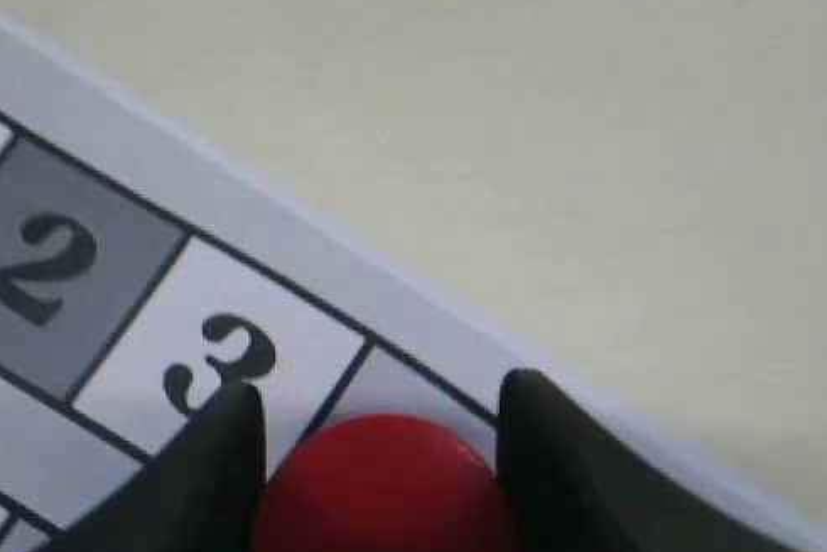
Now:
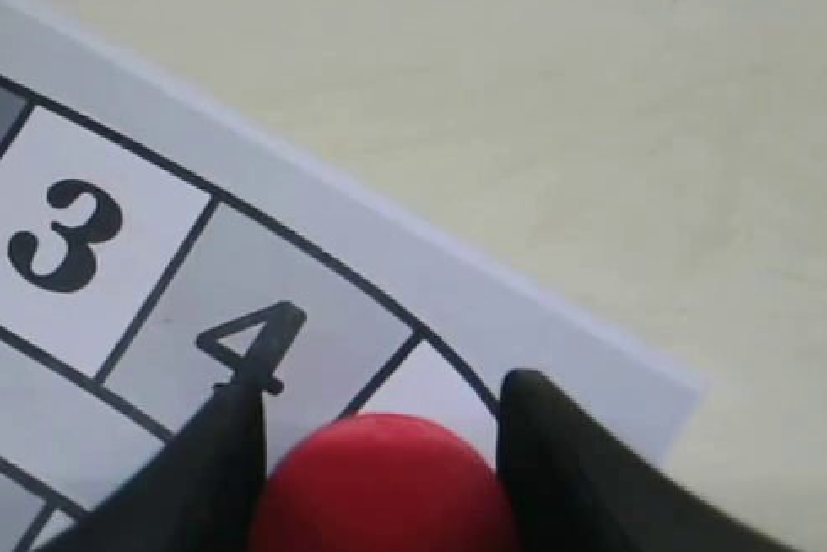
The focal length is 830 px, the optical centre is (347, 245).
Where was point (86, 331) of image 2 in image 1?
hidden
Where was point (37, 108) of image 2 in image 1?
[193, 240]
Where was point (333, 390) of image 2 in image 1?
hidden
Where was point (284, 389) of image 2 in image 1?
hidden
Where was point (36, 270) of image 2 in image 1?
[188, 406]
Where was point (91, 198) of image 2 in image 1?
[241, 334]
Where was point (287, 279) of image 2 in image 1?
hidden
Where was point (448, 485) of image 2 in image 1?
moved
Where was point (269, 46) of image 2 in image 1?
[415, 183]
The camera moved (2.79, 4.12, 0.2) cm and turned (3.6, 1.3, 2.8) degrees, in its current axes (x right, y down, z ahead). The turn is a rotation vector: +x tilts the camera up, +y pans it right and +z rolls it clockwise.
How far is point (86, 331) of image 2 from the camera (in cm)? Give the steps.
Same point in image 1: hidden, so can't triangulate
Depth by eye ≈ 16.6 cm
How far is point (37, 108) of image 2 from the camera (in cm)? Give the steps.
Same point in image 1: (193, 240)
Lens distortion: small
Corrected for the turn = (193, 240) rotated by (-3.6, -1.3, -2.8) degrees = (174, 300)
Disparity in y = 300 - 108 = 192 px
Pixels from centre = 300 - 245 = 55 px
Depth = (focal length · move down - pixels from centre · move ahead) / disparity = (830 · 4.12 - 55 · 0.2) / 192 = (3419.6 - 11) / 192 = 3408.6 / 192 = 17.8 cm
